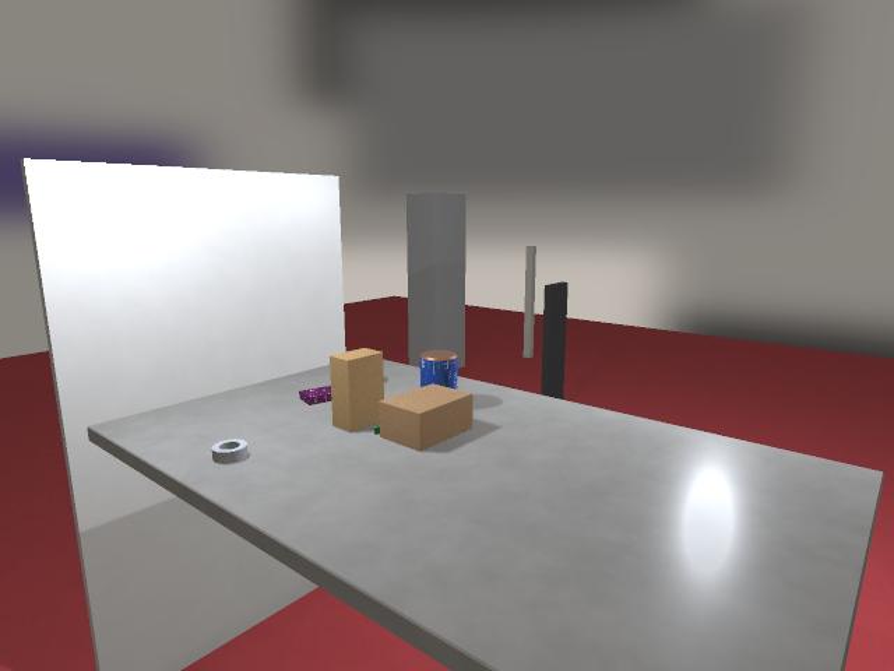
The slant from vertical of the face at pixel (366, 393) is 0 degrees.
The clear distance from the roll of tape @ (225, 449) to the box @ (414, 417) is 21.7 cm.
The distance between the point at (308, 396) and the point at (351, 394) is 19.8 cm.
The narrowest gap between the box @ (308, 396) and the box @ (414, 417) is 21.4 cm.
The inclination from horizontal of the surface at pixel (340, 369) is 90 degrees.
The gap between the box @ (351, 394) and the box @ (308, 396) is 11.5 cm.
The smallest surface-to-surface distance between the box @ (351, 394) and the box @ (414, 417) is 5.3 cm.
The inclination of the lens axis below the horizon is 12 degrees.
